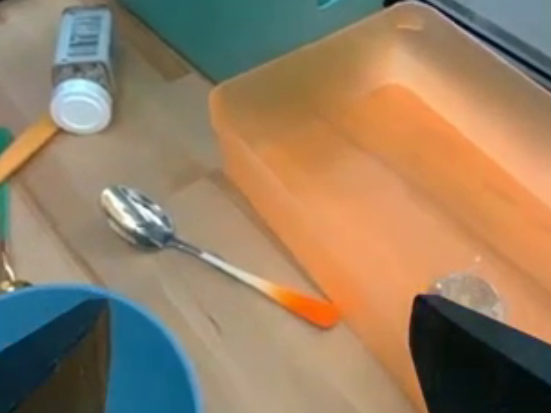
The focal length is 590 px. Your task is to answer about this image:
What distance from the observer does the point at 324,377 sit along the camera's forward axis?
0.34 metres

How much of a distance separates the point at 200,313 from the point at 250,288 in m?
0.04

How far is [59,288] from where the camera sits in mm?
288

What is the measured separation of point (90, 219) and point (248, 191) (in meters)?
0.11

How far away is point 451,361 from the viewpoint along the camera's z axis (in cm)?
10.2

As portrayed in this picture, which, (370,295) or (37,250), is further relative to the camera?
(37,250)

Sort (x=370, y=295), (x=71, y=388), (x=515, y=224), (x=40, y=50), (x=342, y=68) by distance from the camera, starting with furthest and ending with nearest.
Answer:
(x=40, y=50) > (x=342, y=68) > (x=515, y=224) > (x=370, y=295) > (x=71, y=388)

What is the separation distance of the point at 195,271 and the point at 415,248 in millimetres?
145

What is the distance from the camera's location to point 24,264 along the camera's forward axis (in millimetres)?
379

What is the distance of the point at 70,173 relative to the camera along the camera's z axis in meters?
0.43

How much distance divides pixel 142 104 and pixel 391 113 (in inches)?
7.69

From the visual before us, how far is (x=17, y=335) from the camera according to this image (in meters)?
0.29

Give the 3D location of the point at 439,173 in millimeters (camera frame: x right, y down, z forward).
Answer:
(115, -23, 437)

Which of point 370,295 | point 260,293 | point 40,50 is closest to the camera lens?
point 370,295

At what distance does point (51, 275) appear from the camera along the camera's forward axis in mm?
374

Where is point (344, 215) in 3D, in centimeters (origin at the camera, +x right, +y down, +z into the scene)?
(4.6, 0.6, 41.2)

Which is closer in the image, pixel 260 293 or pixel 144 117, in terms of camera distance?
pixel 260 293

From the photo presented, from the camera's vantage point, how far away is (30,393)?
0.07 m

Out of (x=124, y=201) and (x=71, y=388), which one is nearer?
(x=71, y=388)

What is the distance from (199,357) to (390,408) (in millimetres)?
112

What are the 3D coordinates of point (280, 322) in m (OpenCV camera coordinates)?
(0.003, 0.071, 0.362)

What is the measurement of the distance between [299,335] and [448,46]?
0.793 feet

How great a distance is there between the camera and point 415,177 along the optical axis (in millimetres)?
434
